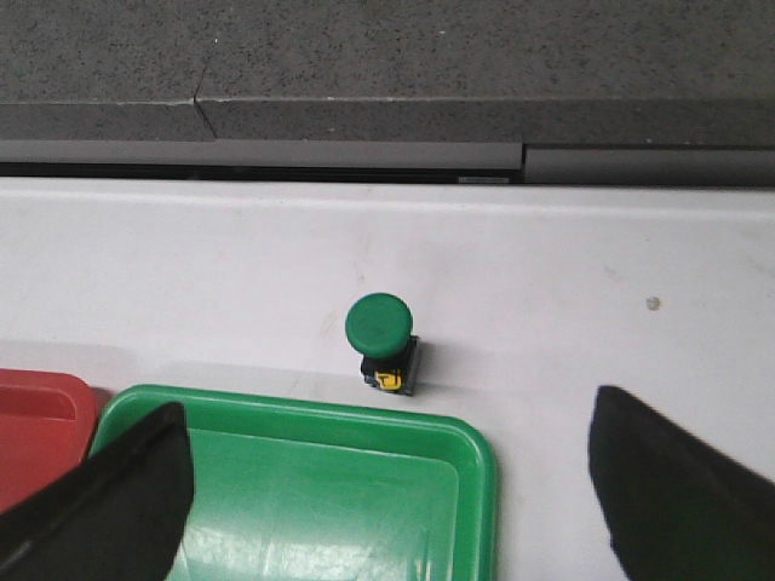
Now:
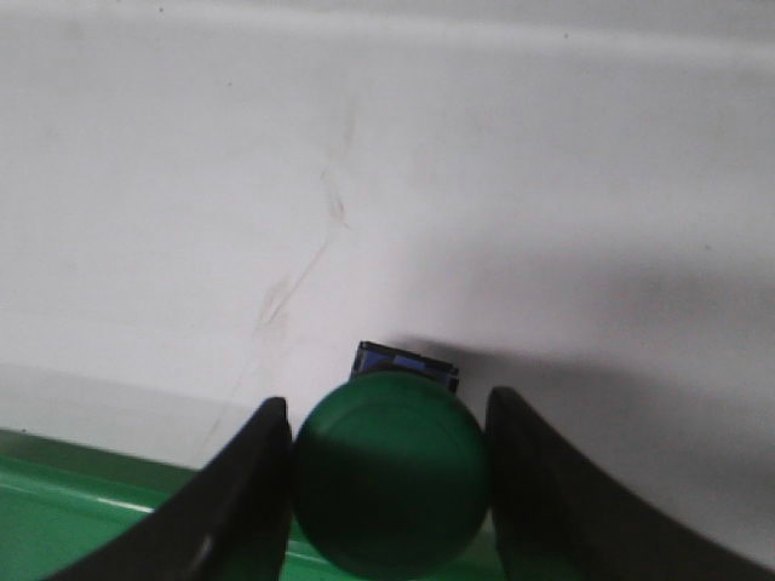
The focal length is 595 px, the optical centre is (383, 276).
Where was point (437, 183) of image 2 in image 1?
[408, 266]
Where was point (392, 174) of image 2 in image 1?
[387, 263]
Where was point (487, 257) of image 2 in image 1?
[432, 296]
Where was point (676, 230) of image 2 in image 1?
[518, 280]
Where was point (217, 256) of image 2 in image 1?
[301, 303]
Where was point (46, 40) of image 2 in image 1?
[223, 216]
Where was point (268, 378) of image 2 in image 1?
[324, 357]
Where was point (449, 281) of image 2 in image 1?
[415, 307]
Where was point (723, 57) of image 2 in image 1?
[532, 211]
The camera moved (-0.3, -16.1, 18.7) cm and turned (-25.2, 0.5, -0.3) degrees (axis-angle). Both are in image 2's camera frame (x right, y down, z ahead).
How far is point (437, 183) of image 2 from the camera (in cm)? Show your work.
Same point in image 1: (408, 266)
Lens distortion: small
With the camera's turn undone = (408, 266) rotated by (25.2, -0.5, 0.3) degrees = (406, -16)
Disparity in y = -16 - 183 = -199 px
Pixels from centre = -16 - 276 = -292 px
Depth = (focal length · move down - pixels from centre · move ahead) / disparity = (595 · (-16.1) - (-292) · 18.7) / (-199) = (-9579.5 - (-5460.4)) / (-199) = -4119.1 / (-199) = 20.7 cm
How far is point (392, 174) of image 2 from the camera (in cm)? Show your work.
Same point in image 1: (387, 263)
Lens distortion: small
With the camera's turn undone = (387, 263) rotated by (25.2, -0.5, 0.3) degrees = (383, -20)
Disparity in y = -20 - 174 = -194 px
Pixels from centre = -20 - 276 = -296 px
Depth = (focal length · move down - pixels from centre · move ahead) / disparity = (595 · (-16.1) - (-296) · 18.7) / (-194) = (-9579.5 - (-5535.2)) / (-194) = -4044.3 / (-194) = 20.8 cm
